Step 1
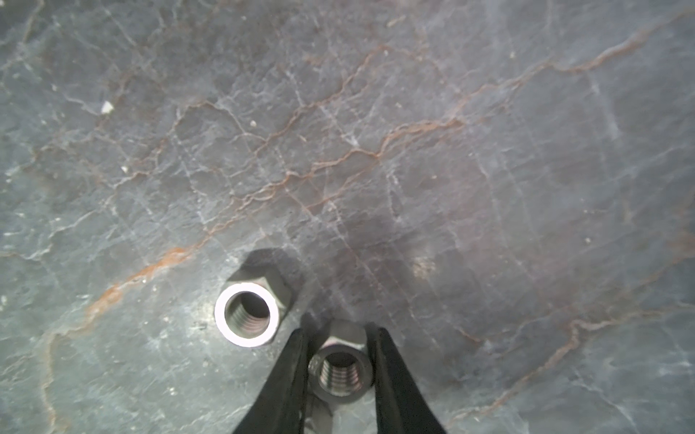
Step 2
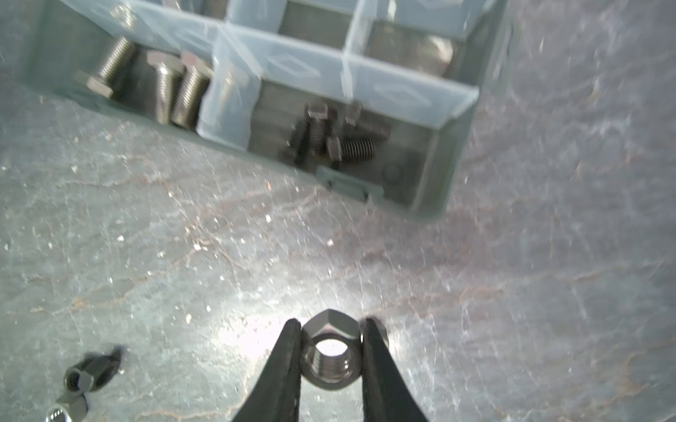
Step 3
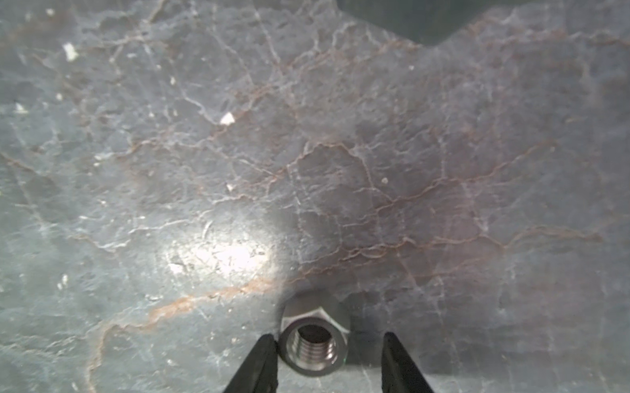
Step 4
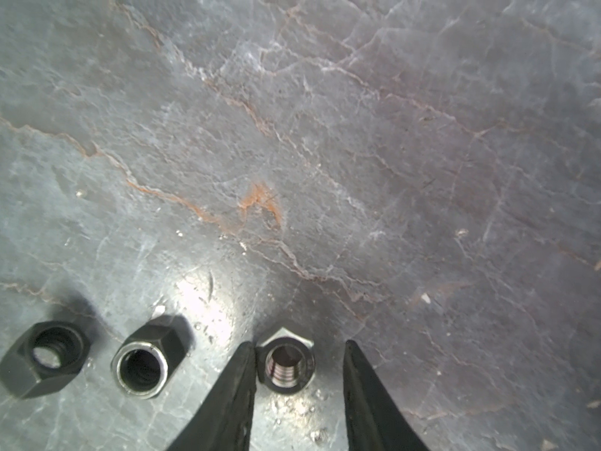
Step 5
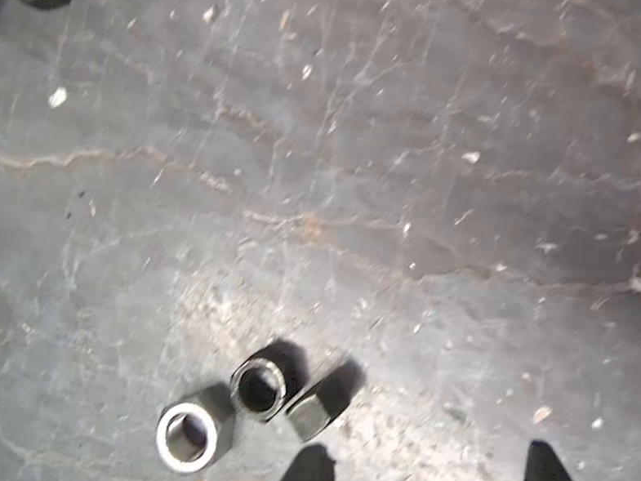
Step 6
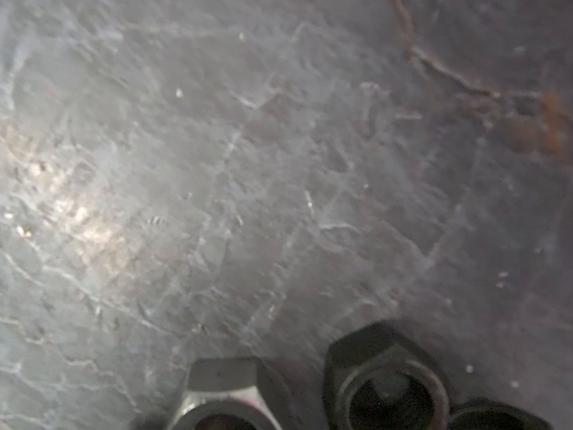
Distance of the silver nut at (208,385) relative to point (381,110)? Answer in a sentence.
It's about 5.9 cm.
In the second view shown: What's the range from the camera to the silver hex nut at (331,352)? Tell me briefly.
Somewhere near 7.4 cm.
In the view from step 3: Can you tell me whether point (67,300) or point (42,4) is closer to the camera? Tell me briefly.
Point (42,4), it seems.
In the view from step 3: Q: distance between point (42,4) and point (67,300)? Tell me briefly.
About 9.8 cm apart.
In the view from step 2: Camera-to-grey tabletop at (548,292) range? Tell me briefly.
Looks like 16.4 cm.
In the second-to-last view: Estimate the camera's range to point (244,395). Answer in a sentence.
That's 21.5 cm.
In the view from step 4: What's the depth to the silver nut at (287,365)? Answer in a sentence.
The silver nut at (287,365) sits about 10.3 cm away.
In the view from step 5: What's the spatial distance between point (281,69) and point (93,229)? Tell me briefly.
About 9.8 cm.
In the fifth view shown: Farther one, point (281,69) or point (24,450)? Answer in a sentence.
My answer is point (24,450).
